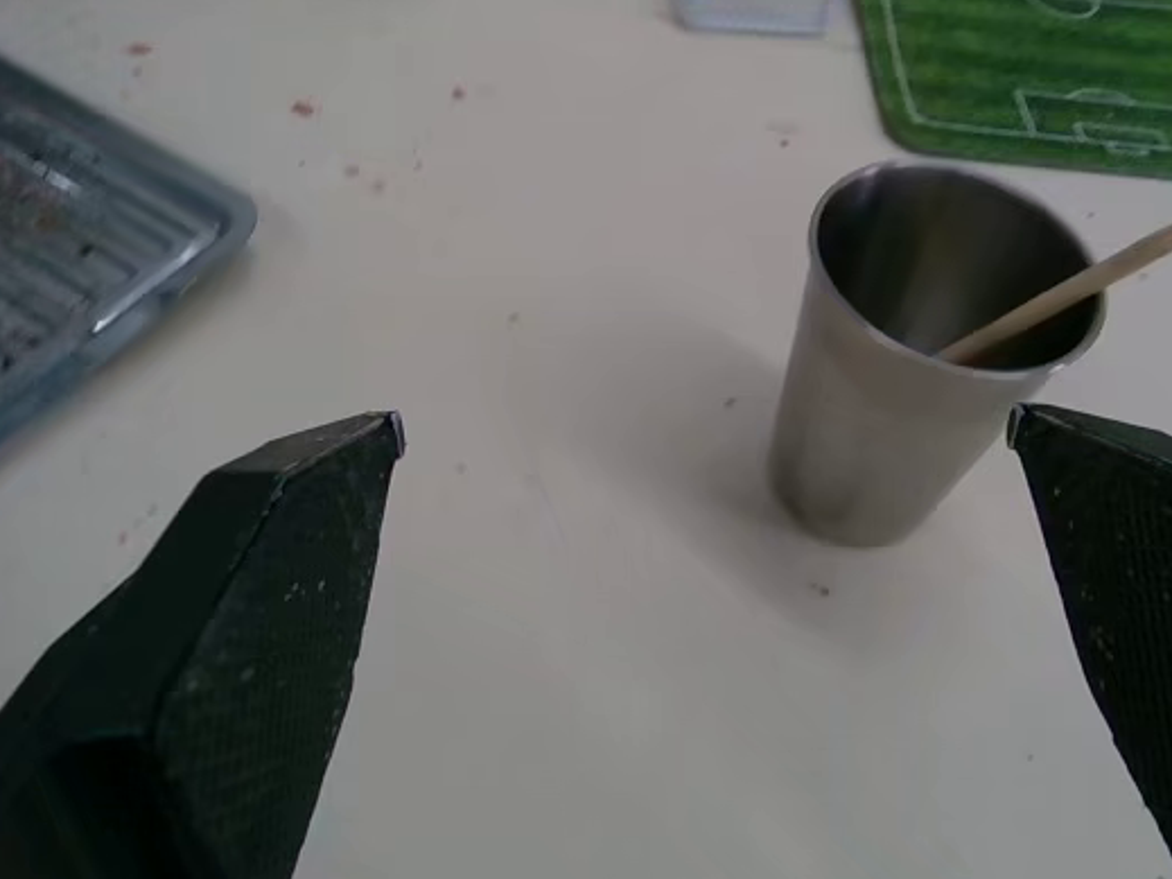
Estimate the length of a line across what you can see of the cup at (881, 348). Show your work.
Actual size ≈ 9.8 cm
Endpoints: (770, 463), (1026, 199)
Size in pixels = √((1026 − 770)² + (463 − 199)²) = 368 px
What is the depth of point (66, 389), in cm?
24.9
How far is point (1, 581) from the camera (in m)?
0.22
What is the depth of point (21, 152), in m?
0.30
